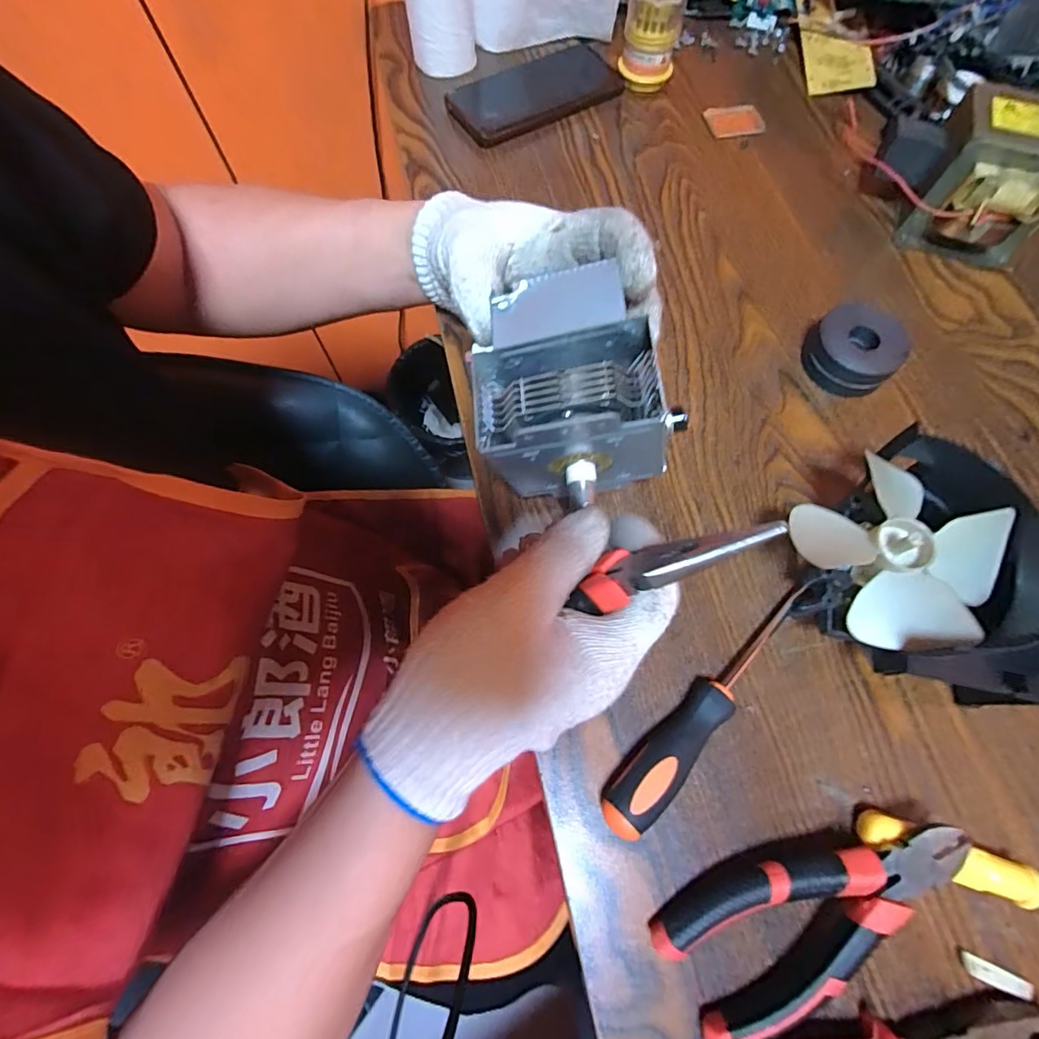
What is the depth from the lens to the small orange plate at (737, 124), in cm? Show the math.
Opposite edges: (706, 125), (763, 119)
Physical span across the view ≈ 5.4 cm
Span in the image = √((763 - 706)² + (125 - 119)²) = 57 px
Focal length ≈ 500 px
Depth = focal length · physical span / span in the image = 500 · 5.4 / 57 = 47.4 cm
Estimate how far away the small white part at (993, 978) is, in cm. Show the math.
Opposite edges: (960, 960), (1035, 997)
Physical span across the view ≈ 4.2 cm
Span in the image = √((1035 - 960)² + (997 - 960)²) = 84 px
Depth = focal length · physical span / span in the image = 500 · 4.2 / 84 = 25.0 cm
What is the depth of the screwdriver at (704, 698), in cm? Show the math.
Opposite edges: (802, 584), (614, 834)
Physical span across the view ≈ 17.5 cm
Span in the image = √((802 - 614)² + (834 - 584)²) = 313 px
Depth = focal length · physical span / span in the image = 500 · 17.5 / 313 = 28.0 cm
